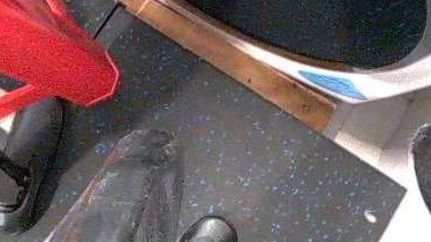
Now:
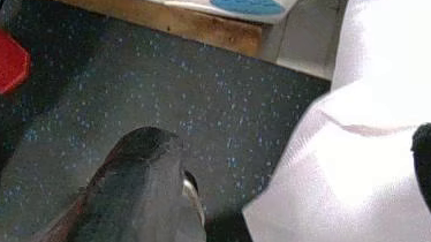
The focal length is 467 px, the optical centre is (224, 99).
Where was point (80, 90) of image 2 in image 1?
[155, 120]
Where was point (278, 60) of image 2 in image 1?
[340, 134]
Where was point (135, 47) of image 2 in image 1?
[216, 94]
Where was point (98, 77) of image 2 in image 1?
[175, 113]
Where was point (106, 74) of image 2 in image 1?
[183, 111]
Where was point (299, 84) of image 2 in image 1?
[359, 173]
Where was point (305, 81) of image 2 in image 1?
[367, 172]
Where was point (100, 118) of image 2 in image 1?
hidden
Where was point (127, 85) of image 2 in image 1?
[199, 128]
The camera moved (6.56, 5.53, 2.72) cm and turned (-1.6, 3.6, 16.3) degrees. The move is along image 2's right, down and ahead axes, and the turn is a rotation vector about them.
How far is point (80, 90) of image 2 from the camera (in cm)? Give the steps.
Match in image 1: (155, 120)
Lens distortion: small
Without the rotation = (155, 120) rotated by (1.6, -3.6, -16.3) degrees = (132, 130)
Parallax in x = 132 - 80 = 52 px
Pixels from centre = 132 - 224 = -92 px
Depth = (focal length · move right - pixels from centre · move ahead) / parallax = (467 · 6.56 - (-92) · 2.72) / 52 = (3063.52 - (-250.24)) / 52 = 3313.76 / 52 = 63.7 cm
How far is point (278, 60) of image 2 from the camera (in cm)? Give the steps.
Match in image 1: (340, 134)
Lens distortion: small
Without the rotation = (340, 134) rotated by (1.6, -3.6, -16.3) degrees = (313, 91)
Parallax in x = 313 - 278 = 35 px
Pixels from centre = 313 - 224 = 89 px
Depth = (focal length · move right - pixels from centre · move ahead) / parallax = (467 · 6.56 - 89 · 2.72) / 35 = (3063.52 - 242.08) / 35 = 2821.44 / 35 = 80.6 cm
